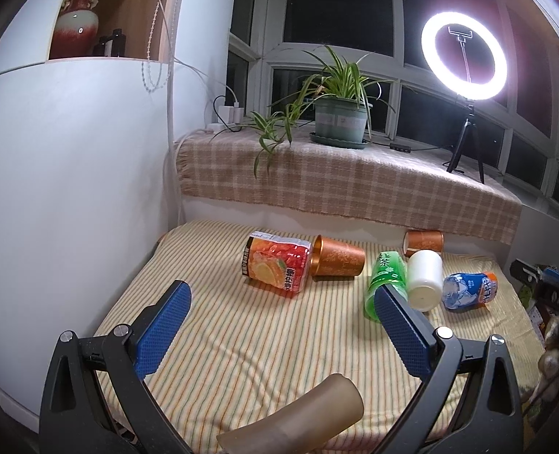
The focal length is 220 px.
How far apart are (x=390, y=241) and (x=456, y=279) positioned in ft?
0.66

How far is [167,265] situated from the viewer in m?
0.38

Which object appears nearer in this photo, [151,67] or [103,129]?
[103,129]

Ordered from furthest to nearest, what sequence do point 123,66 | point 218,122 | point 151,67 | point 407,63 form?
1. point 407,63
2. point 218,122
3. point 151,67
4. point 123,66

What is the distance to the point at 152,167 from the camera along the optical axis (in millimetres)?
426

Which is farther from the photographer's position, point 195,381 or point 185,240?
point 185,240

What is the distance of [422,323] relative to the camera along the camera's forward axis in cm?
7.1

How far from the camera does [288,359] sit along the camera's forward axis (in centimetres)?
24.9

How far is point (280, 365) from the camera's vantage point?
24.0 centimetres

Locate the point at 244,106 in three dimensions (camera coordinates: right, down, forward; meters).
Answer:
(-0.180, -0.615, 1.020)

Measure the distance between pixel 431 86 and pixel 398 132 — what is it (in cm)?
35.4

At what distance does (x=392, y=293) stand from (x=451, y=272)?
1.519ft

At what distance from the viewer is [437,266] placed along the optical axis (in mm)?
311

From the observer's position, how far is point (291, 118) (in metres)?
0.38

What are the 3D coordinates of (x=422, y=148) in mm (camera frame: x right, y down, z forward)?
(799, -432, 1000)

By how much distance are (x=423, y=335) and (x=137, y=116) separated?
50.4 cm

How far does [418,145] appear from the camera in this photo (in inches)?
39.14

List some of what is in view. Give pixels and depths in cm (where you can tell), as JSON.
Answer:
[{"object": "red-orange printed cup", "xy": [276, 264], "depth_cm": 32.0}, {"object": "tripod", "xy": [465, 64]}, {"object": "potted plant", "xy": [340, 118], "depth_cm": 46.0}, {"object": "blue-orange cup", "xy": [469, 291]}, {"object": "window ledge", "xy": [352, 180]}, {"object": "striped bedcover", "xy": [243, 340], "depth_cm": 26.9}]
